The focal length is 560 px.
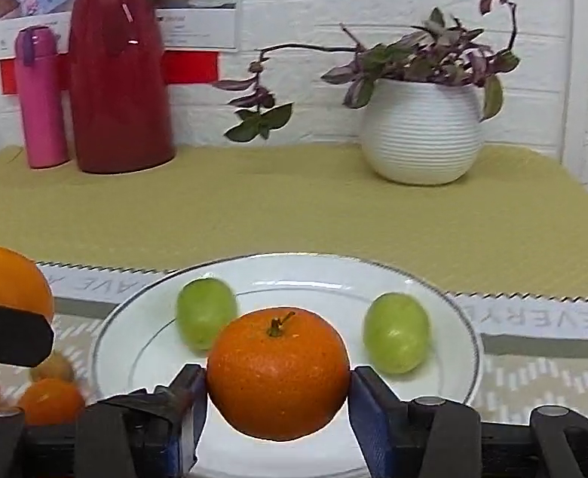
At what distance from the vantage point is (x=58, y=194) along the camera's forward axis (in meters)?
0.62

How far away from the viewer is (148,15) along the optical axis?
2.156ft

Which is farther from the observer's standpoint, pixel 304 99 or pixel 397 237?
pixel 304 99

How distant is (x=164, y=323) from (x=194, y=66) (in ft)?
1.67

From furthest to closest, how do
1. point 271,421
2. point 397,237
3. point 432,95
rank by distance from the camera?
point 432,95 → point 397,237 → point 271,421

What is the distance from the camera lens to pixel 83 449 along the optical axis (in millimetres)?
76

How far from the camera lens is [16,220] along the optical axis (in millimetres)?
541

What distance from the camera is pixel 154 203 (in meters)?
0.57

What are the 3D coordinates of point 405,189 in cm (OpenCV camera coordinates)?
(11.9, -5.3, 59.5)

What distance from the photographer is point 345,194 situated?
579 millimetres

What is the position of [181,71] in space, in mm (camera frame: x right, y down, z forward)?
(-157, -235, 752)

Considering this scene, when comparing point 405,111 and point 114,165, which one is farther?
point 114,165

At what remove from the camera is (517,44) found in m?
0.67

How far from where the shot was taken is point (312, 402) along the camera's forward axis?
0.13 m

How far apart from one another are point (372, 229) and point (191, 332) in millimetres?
236

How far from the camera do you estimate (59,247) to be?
475 millimetres

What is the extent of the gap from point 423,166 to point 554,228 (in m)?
0.16

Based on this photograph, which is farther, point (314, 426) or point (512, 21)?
point (512, 21)

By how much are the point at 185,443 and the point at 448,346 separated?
21.9 cm

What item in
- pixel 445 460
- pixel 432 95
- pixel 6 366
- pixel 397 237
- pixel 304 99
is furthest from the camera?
pixel 304 99

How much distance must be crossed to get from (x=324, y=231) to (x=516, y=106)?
1.263 ft

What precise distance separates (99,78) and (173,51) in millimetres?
132

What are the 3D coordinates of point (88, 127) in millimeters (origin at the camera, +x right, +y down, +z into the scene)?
(-263, -143, 678)
